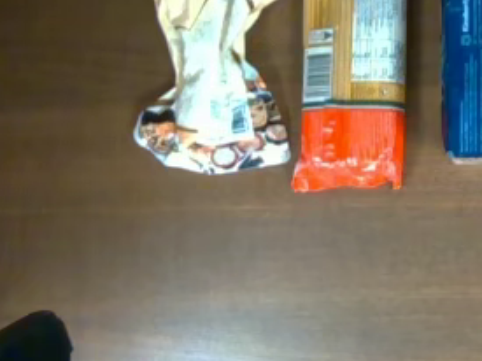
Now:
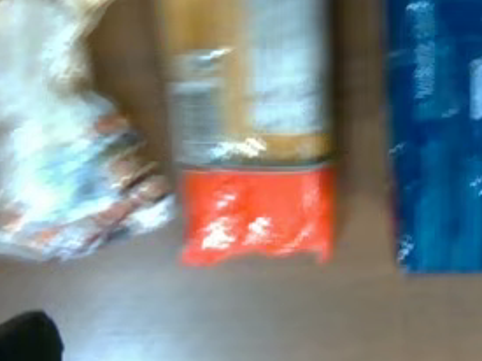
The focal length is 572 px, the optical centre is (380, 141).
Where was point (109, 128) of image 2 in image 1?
[255, 87]
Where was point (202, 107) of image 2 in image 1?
[320, 66]
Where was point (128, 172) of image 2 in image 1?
[262, 119]
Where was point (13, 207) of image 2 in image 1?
[189, 132]
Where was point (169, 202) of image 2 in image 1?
[285, 147]
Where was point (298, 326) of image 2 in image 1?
[372, 251]
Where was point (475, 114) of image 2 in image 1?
out of view
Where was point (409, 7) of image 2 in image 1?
out of view
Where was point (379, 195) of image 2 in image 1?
[440, 142]
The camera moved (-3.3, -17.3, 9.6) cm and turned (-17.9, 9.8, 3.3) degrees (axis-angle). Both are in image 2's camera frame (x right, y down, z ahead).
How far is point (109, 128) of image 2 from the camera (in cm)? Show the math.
Match in image 1: (255, 87)
Lens distortion: small
Corrected for the turn = (255, 87) rotated by (17.9, -9.8, -3.3) degrees = (122, -103)
Disparity in y = -103 - 128 = -231 px
Pixels from centre = -103 - 141 = -244 px
Depth = (focal length * move down - pixels from centre * move ahead) / disparity = (572 * (-17.3) - (-244) * 9.6) / (-231) = (-9895.6 - (-2342.4)) / (-231) = -7553.2 / (-231) = 32.7 cm
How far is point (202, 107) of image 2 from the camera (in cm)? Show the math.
Match in image 1: (320, 66)
Lens distortion: small
Corrected for the turn = (320, 66) rotated by (17.9, -9.8, -3.3) degrees = (196, -130)
Disparity in y = -130 - 107 = -237 px
Pixels from centre = -130 - 141 = -271 px
Depth = (focal length * move down - pixels from centre * move ahead) / disparity = (572 * (-17.3) - (-271) * 9.6) / (-237) = (-9895.6 - (-2601.6)) / (-237) = -7294 / (-237) = 30.8 cm
